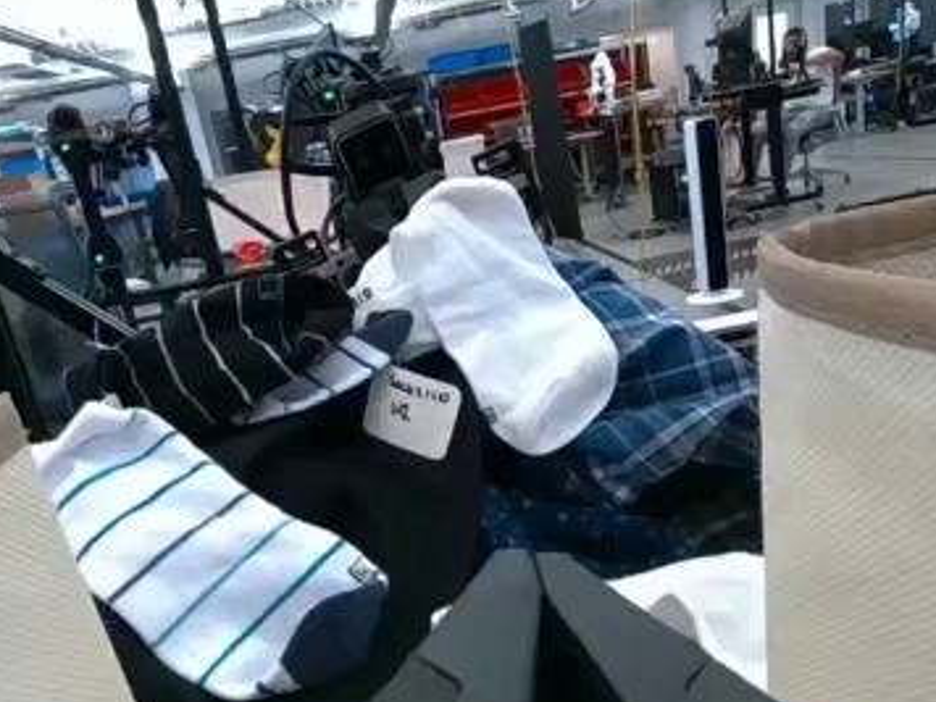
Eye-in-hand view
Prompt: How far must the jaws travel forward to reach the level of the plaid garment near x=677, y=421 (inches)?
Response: Around 11.9 inches

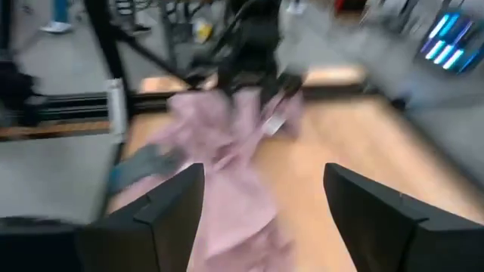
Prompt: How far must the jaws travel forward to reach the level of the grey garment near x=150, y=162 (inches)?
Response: Around 13.0 inches

